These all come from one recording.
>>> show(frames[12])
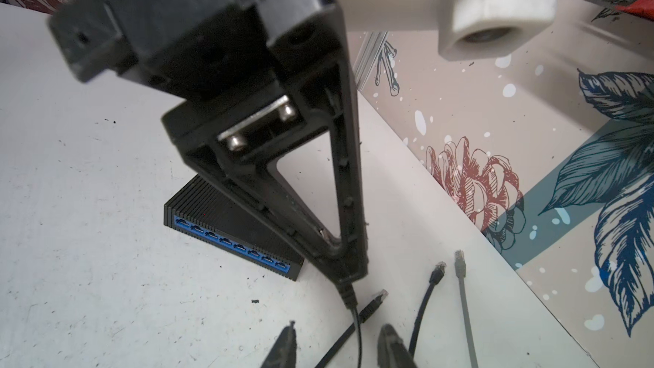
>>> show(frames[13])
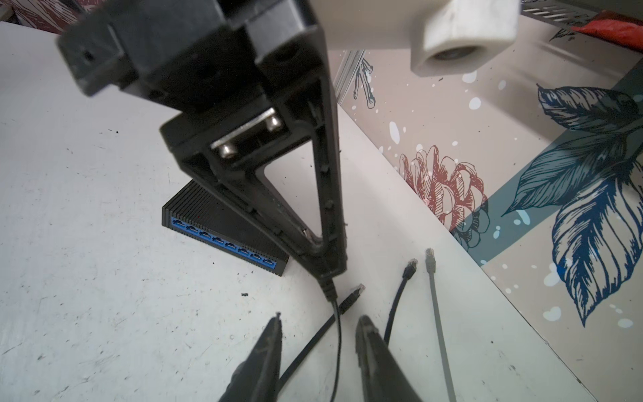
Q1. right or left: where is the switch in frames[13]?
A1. left

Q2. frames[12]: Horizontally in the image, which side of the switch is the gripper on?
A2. right

